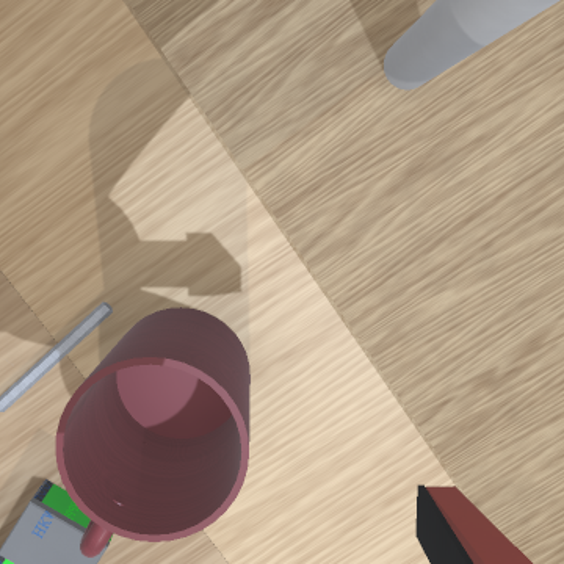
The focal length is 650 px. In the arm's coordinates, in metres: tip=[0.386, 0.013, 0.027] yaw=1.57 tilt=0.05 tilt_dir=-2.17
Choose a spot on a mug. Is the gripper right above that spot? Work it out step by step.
Mug: at (159, 431)
Where the gripper would land: (202, 373)
Error right in the picture ≈ -0.033 m
Error up in the picture ≈ -0.062 m
Picture right, in the arm's axes = (cos(yaw), sin(yaw)) = (cos(1.57), sin(1.57)) = (0.001, 1.000)
Picture up, in the arm's axes = (-sin(yaw), cos(yaw)) = (-1.000, 0.001)
Move = error right × picture right + error up × picture up = -0.033 × (0.001, 1.000) + (-0.062) × (-1.000, 0.001) = (0.062, -0.033) m
New position = tip + move = (0.386, 0.013) + (0.062, -0.033) = (0.448, -0.020) m
Distance to move = √(0.062² + (-0.033)²) = 0.070 m
Lined up (within 0.02 m)? 0.070 ≥ 0.02, so no
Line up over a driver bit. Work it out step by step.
Driver bit: at (54, 356)
Where the gripper would land: (202, 373)
Error right in the picture ≈ -0.088 m
Error up in the picture ≈ -0.018 m, after correcting for the viewing angle (in raw pixels, the point is above the landing spot)
Picture right, in the arm's axes = (cos(yaw), sin(yaw)) = (cos(1.57), sin(1.57)) = (0.001, 1.000)
Picture up, in the arm's axes = (-sin(yaw), cos(yaw)) = (-1.000, 0.001)
Move = error right × picture right + error up × picture up = -0.088 × (0.001, 1.000) + (-0.018) × (-1.000, 0.001) = (0.018, -0.088) m
New position = tip + move = (0.386, 0.013) + (0.018, -0.088) = (0.404, -0.075) m
Distance to move = √(0.018² + (-0.088)²) = 0.090 m
Already lined up (within 0.02 m)? 0.090 ≥ 0.02, so no
